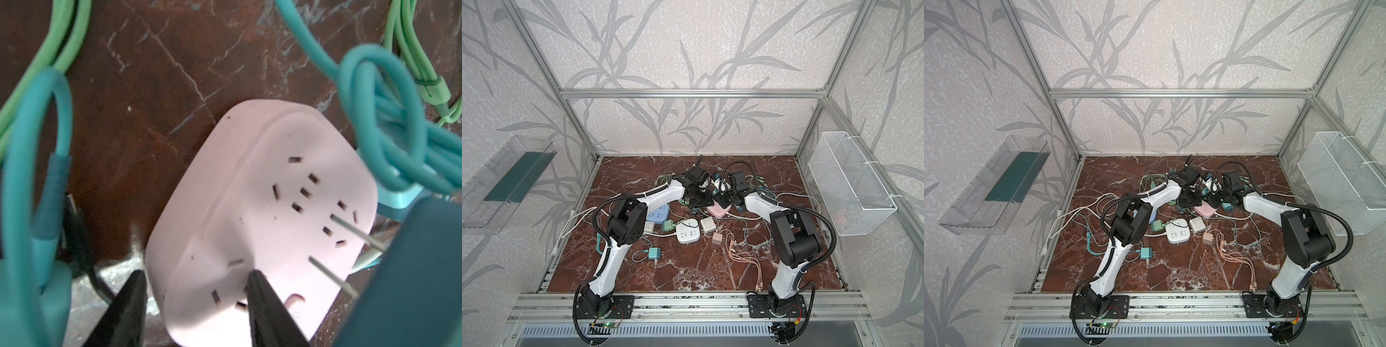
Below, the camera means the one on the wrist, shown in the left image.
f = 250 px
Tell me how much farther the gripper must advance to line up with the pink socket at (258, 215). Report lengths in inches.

0.3 inches

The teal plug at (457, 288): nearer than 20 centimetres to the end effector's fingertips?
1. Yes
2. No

1

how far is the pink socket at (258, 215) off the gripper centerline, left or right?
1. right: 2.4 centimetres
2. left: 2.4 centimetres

1

